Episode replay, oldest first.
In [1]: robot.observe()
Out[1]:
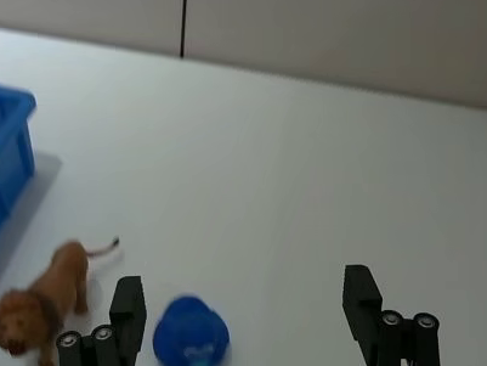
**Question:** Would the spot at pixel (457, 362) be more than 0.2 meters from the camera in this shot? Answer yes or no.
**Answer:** yes

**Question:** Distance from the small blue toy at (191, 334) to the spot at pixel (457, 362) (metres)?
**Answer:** 0.19 meters

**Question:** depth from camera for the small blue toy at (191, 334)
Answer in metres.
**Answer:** 0.28 meters

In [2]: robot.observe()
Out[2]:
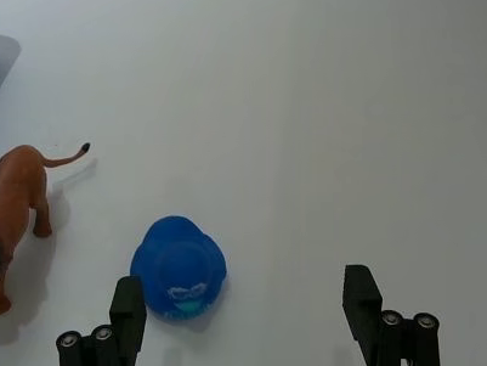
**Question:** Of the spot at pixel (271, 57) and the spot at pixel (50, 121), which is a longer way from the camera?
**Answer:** the spot at pixel (271, 57)

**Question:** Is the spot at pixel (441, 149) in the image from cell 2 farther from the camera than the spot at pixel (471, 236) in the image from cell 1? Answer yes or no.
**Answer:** no

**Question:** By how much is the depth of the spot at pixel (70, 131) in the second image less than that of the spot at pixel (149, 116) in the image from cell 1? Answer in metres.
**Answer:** 0.19 meters

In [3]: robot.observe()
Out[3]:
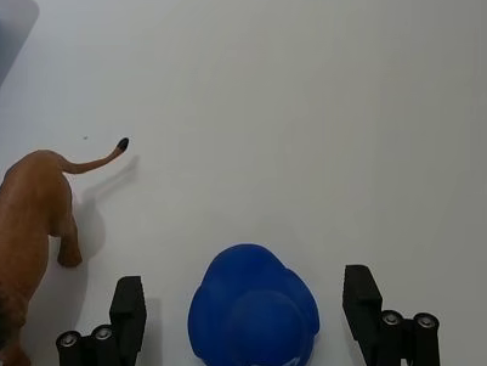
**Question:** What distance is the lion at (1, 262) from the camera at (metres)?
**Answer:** 0.14 meters

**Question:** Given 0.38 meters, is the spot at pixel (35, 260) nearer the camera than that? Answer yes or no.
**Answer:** yes

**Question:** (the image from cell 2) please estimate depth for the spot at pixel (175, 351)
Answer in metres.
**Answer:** 0.23 meters

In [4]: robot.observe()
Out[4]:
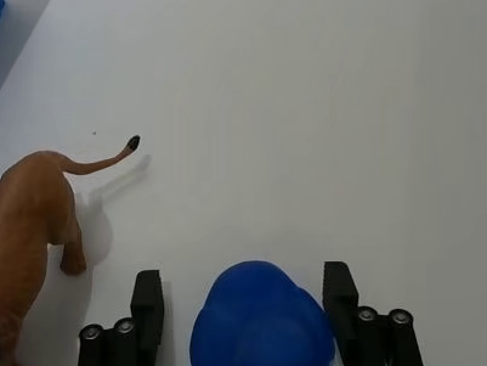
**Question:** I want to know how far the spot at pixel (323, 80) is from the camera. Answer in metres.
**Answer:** 0.23 meters

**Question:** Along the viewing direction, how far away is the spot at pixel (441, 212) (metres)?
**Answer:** 0.20 meters

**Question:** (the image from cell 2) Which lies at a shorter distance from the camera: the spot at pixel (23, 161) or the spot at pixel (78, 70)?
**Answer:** the spot at pixel (23, 161)

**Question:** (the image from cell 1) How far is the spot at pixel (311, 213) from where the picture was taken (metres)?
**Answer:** 0.41 meters

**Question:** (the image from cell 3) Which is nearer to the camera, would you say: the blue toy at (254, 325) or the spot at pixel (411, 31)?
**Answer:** the blue toy at (254, 325)

